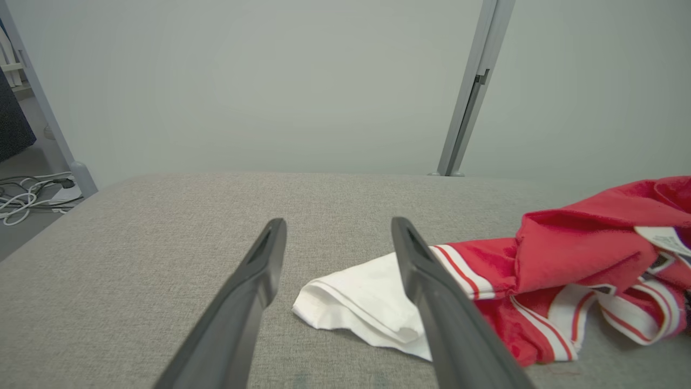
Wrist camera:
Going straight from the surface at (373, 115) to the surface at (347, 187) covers 0.348 metres.
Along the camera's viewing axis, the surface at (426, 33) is 0.561 metres out.
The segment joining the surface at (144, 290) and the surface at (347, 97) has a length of 0.556 metres.
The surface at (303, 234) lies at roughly 0.275 metres from the camera.
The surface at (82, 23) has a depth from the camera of 0.507 metres.
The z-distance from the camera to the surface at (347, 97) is 0.624 metres.
